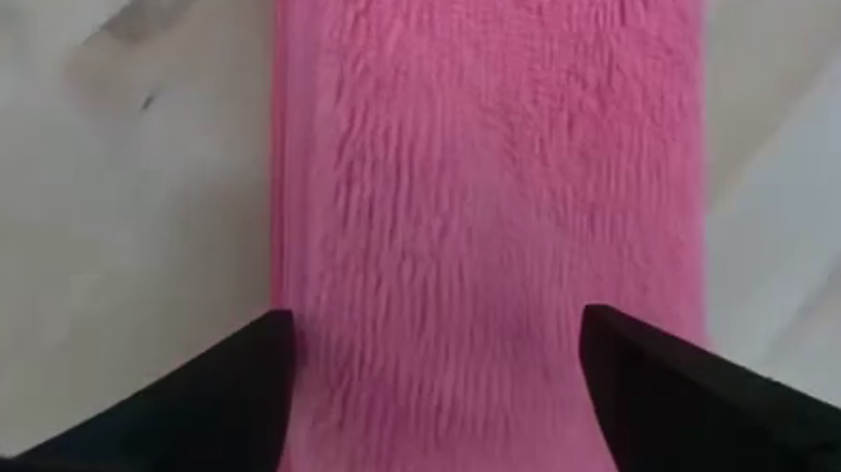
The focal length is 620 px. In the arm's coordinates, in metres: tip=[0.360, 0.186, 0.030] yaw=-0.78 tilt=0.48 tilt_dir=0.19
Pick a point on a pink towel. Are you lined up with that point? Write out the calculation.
Pink towel: at (489, 72)
Spot straight below the gripper: (406, 324)
Offset right in the image ≈ 0.019 m
Offset up in the image ≈ 0.054 m
Image right, in the arm's axes = (cos(yaw), sin(yaw)) = (cos(-0.78), sin(-0.78)) = (0.711, -0.703)
Image up, in the arm's axes = (-sin(yaw), cos(yaw)) = (0.703, 0.711)
Move = offset right * image right + offset up * image up = 0.019 * (0.711, -0.703) + 0.054 * (0.703, 0.711) = (0.051, 0.025) m
New position = tip + move = (0.360, 0.186) + (0.051, 0.025) = (0.411, 0.211) m
Distance to move = sqrt(0.051^2 + 0.025^2) = 0.057 m
Lined up (within 0.02 m)? 0.057 >= 0.02, so no
